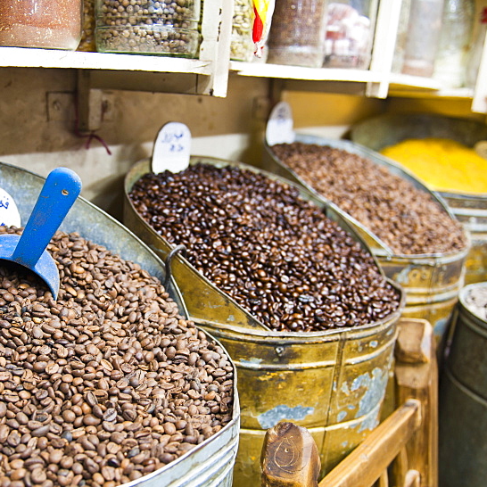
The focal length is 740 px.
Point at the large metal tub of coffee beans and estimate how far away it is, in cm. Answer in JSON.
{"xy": [280, 371], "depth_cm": 93.6}
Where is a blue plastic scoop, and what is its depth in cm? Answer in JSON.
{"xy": [36, 230], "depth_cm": 78.4}
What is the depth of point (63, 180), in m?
0.75
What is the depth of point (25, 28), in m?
0.78
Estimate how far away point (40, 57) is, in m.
0.77
